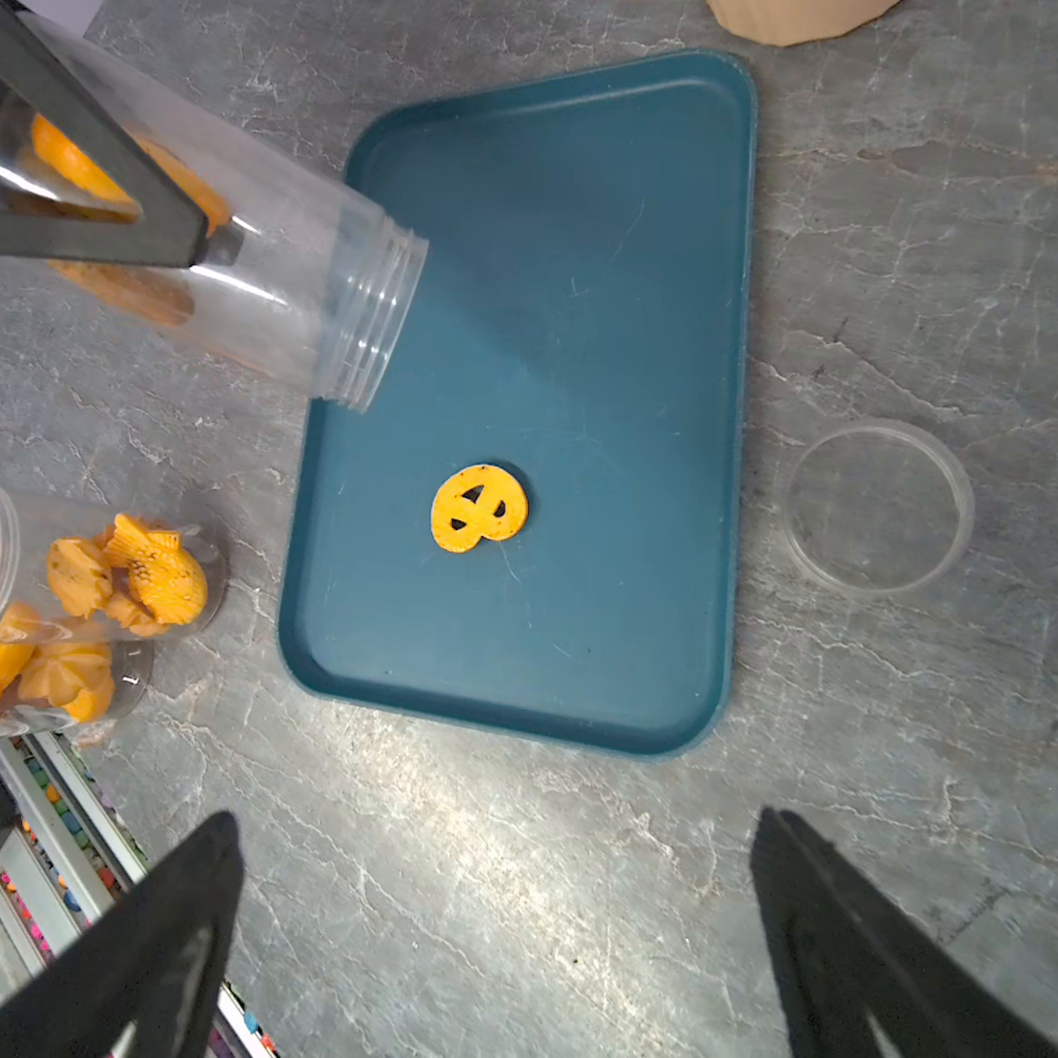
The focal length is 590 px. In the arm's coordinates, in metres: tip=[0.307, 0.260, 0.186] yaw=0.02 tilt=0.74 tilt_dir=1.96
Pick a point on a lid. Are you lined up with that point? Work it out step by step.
Lid: at (875, 504)
Spot straight below the gripper: (625, 731)
Offset right in the picture ≈ 0.102 m
Offset up in the picture ≈ 0.086 m
Picture right, in the arm's axes = (cos(yaw), sin(yaw)) = (cos(0.02), sin(0.02)) = (1.000, 0.020)
Picture up, in the arm's axes = (-sin(yaw), cos(yaw)) = (-0.020, 1.000)
Move = offset right · picture right + offset up · picture up = 0.102 · (1.000, 0.020) + 0.086 · (-0.020, 1.000) = (0.100, 0.088) m
Goal = tip + move = (0.307, 0.260) + (0.100, 0.088) = (0.407, 0.348) m
Length of the move = √(0.100² + 0.088²) = 0.133 m
Lined up (within 0.02 m)? 0.133 ≥ 0.02, so no
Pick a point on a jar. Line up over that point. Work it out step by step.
Jar: at (0, 556)
Spot straight below the gripper: (625, 731)
Offset right in the picture ≈ -0.230 m
Offset up in the picture ≈ 0.063 m
Picture right, in the arm's axes = (cos(yaw), sin(yaw)) = (cos(0.02), sin(0.02)) = (1.000, 0.020)
Picture up, in the arm's axes = (-sin(yaw), cos(yaw)) = (-0.020, 1.000)
Move = offset right · picture right + offset up · picture up = -0.230 · (1.000, 0.020) + 0.063 · (-0.020, 1.000) = (-0.231, 0.058) m
Goal = tip + move = (0.307, 0.260) + (-0.231, 0.058) = (0.076, 0.318) m
Length of the move = √((-0.231)² + 0.058²) = 0.238 m
Lined up before moving (within 0.02 m)? 0.238 ≥ 0.02, so no
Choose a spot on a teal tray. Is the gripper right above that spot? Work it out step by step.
Teal tray: at (576, 189)
Spot straight below the gripper: (625, 731)
Offset right in the picture ≈ -0.015 m
Offset up in the picture ≈ 0.247 m
Picture right, in the arm's axes = (cos(yaw), sin(yaw)) = (cos(0.02), sin(0.02)) = (1.000, 0.020)
Picture up, in the arm's axes = (-sin(yaw), cos(yaw)) = (-0.020, 1.000)
Move = offset right · picture right + offset up · picture up = -0.015 · (1.000, 0.020) + 0.247 · (-0.020, 1.000) = (-0.020, 0.247) m
Goal = tip + move = (0.307, 0.260) + (-0.020, 0.247) = (0.287, 0.507) m
Length of the move = √((-0.020)² + 0.247²) = 0.248 m
Lined up (within 0.02 m)? 0.248 ≥ 0.02, so no
